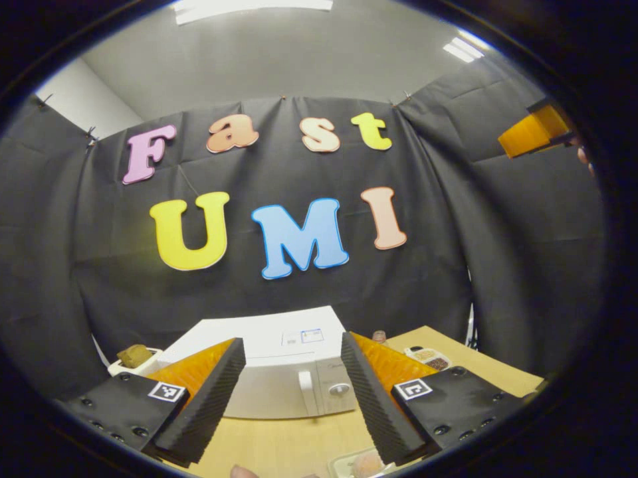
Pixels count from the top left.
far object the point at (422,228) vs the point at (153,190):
The point at (422,228).
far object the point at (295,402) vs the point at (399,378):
The point at (295,402).
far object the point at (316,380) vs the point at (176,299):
The point at (176,299).
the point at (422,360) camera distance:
53.6 centimetres.
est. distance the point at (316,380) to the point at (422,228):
94.2 centimetres.
